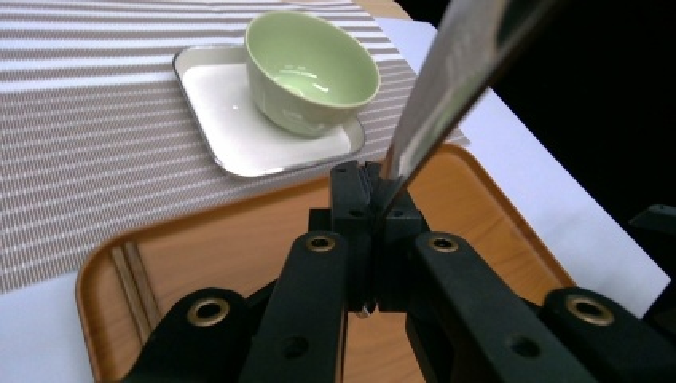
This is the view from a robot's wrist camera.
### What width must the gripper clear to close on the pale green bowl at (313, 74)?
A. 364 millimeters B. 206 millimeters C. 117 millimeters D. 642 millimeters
C. 117 millimeters

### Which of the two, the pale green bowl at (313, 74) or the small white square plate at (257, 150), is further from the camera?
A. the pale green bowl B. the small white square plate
A. the pale green bowl

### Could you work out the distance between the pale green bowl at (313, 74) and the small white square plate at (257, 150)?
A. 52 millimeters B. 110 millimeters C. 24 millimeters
B. 110 millimeters

